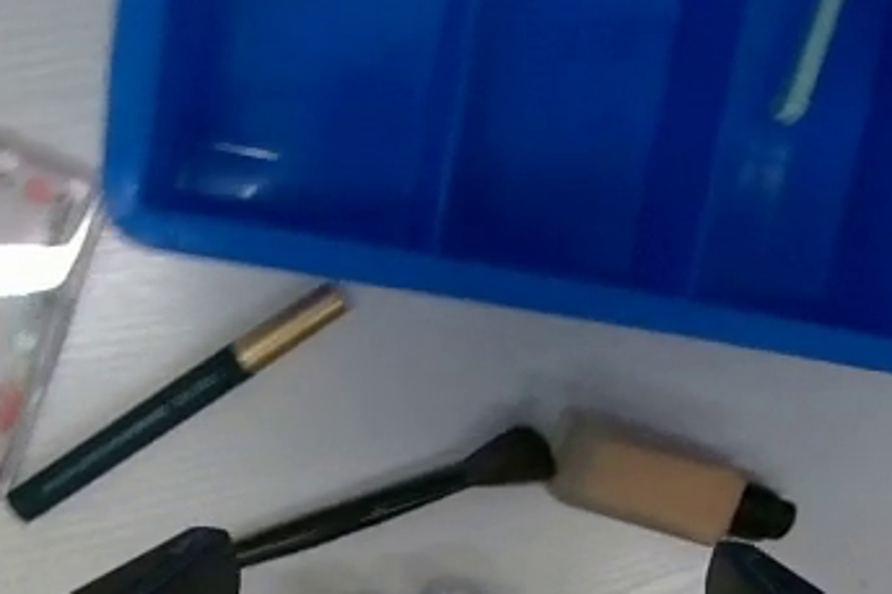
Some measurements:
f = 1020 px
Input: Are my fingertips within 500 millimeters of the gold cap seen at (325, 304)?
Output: Yes
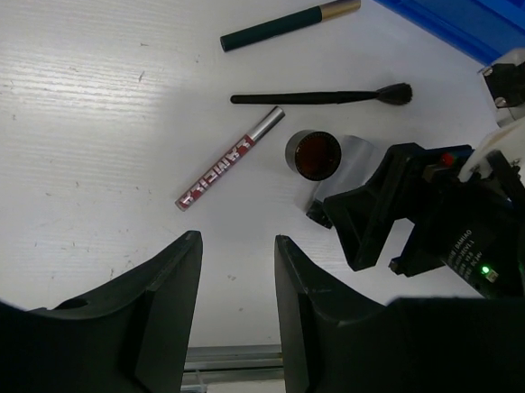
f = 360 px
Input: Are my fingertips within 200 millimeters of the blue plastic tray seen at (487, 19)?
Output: No
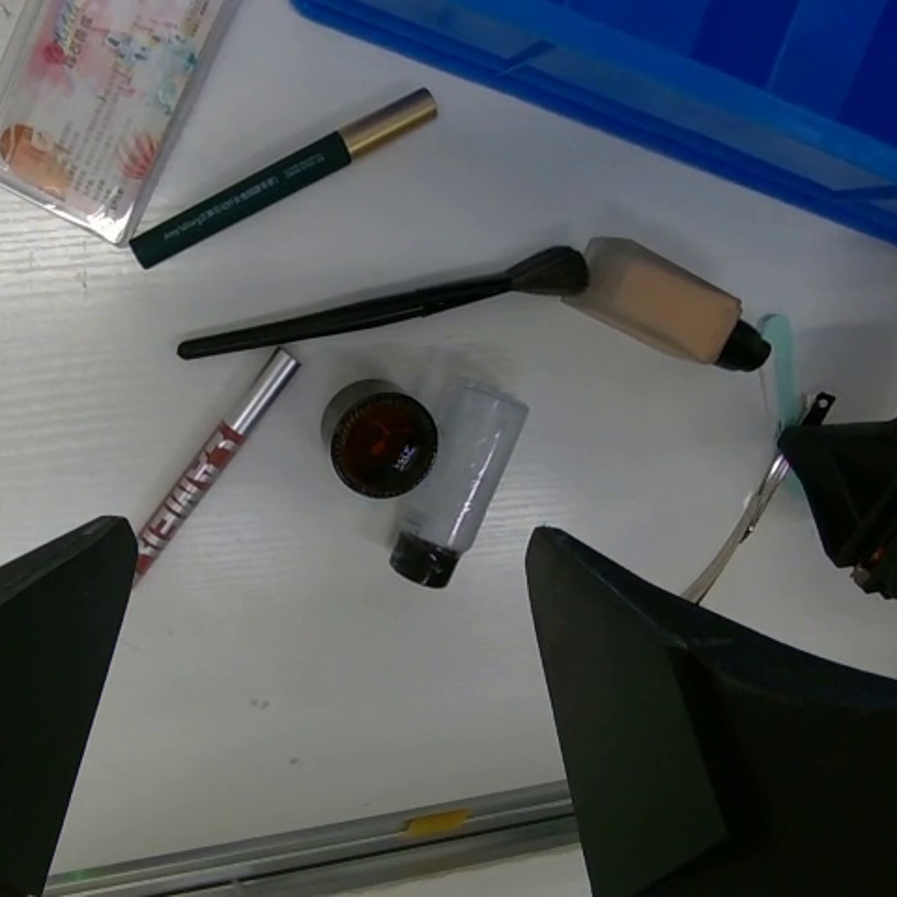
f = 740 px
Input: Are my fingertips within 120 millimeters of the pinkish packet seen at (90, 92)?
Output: No
